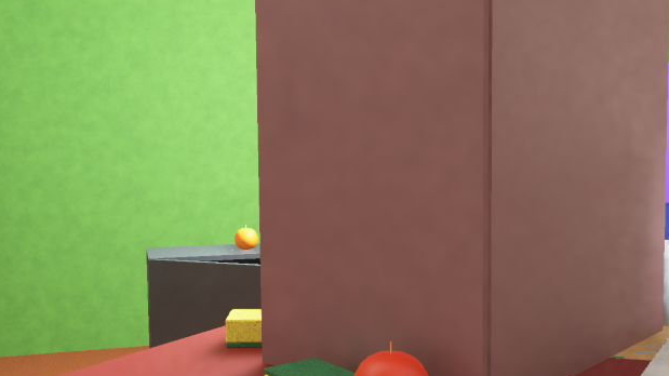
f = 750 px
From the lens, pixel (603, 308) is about 86 cm away.
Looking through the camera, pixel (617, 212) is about 88 cm away.
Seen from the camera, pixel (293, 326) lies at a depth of 84 cm.
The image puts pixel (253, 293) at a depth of 204 cm.
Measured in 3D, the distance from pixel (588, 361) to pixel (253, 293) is 131 cm.
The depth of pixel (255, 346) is 95 cm.
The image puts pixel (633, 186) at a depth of 92 cm.
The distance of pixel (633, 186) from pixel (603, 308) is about 16 cm.
